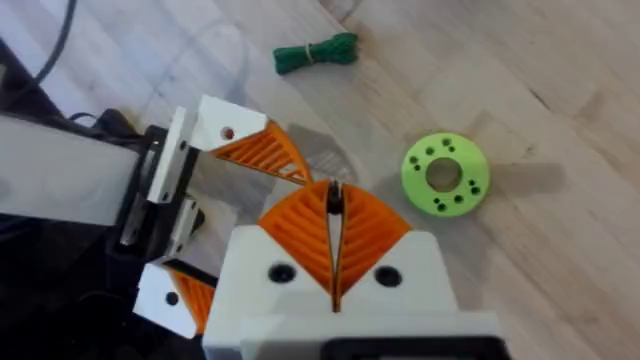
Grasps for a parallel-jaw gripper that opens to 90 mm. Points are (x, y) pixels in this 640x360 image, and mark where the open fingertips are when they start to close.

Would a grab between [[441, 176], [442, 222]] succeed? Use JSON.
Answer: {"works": true}

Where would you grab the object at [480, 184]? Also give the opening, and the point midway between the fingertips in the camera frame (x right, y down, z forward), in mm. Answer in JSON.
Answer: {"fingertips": [[426, 221], [442, 176]], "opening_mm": 52, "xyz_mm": [119, 26, 396]}

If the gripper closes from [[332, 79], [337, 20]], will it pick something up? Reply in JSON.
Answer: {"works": true}

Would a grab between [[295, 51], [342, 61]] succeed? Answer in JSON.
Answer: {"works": false, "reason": "too_narrow"}

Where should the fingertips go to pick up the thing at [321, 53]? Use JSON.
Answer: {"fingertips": [[315, 37], [318, 73]]}

